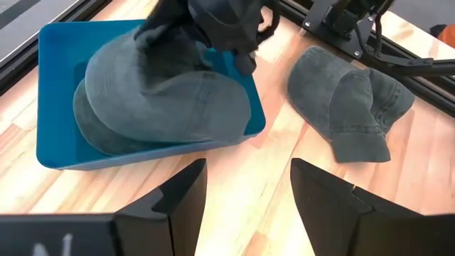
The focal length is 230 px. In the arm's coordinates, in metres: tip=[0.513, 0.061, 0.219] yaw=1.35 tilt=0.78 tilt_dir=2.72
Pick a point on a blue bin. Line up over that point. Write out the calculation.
Blue bin: at (57, 153)
Going straight down, the gripper lands at: (205, 209)
Error right in the image ≈ -0.177 m
Error up in the image ≈ 0.055 m
Image right, in the arm's axes = (cos(yaw), sin(yaw)) = (cos(1.35), sin(1.35)) = (0.219, 0.976)
Image up, in the arm's axes = (-sin(yaw), cos(yaw)) = (-0.976, 0.219)
Move = error right · image right + error up · image up = -0.177 · (0.219, 0.976) + 0.055 · (-0.976, 0.219) = (-0.092, -0.161) m
Goal = tip + move = (0.513, 0.061) + (-0.092, -0.161) = (0.421, -0.100) m
Length of the move = √((-0.092)² + (-0.161)²) = 0.185 m
Lined up before moving (within 0.02 m)? 0.185 ≥ 0.02, so no
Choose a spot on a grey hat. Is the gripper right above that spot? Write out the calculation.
Grey hat: at (157, 99)
Going straight down, the gripper lands at: (205, 209)
Error right in the image ≈ -0.064 m
Error up in the image ≈ 0.098 m
Image right, in the arm's axes = (cos(yaw), sin(yaw)) = (cos(1.35), sin(1.35)) = (0.219, 0.976)
Image up, in the arm's axes = (-sin(yaw), cos(yaw)) = (-0.976, 0.219)
Move = error right · image right + error up · image up = -0.064 · (0.219, 0.976) + 0.098 · (-0.976, 0.219) = (-0.110, -0.041) m
Goal = tip + move = (0.513, 0.061) + (-0.110, -0.041) = (0.403, 0.020) m
Length of the move = √((-0.110)² + (-0.041)²) = 0.117 m
Lined up (within 0.02 m)? 0.117 ≥ 0.02, so no
